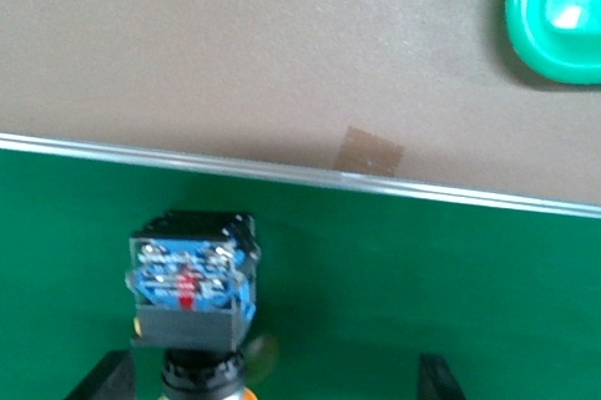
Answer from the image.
(1) How far do I shift left or right to line up with the green belt at (435, 274), in inches? A rough figure will do. Say it as you would aloud.
Solution: right: two inches
(2) lateral offset of the yellow-capped button at (196, 324) from the gripper fingers, in inches? A rough figure will do. Say it as you would aloud.
Solution: left: one inch
(3) Need depth of the green belt at (435, 274) from the camera. In inches, please. A rough figure will do. Say it as you would aloud.
Solution: seven inches
(4) In the wrist camera's image, what's the vertical gap between the green belt at (435, 274) and the gripper's pointing direction, in inches? A rough figure will do. Say it as you would aloud.
Solution: up: one inch
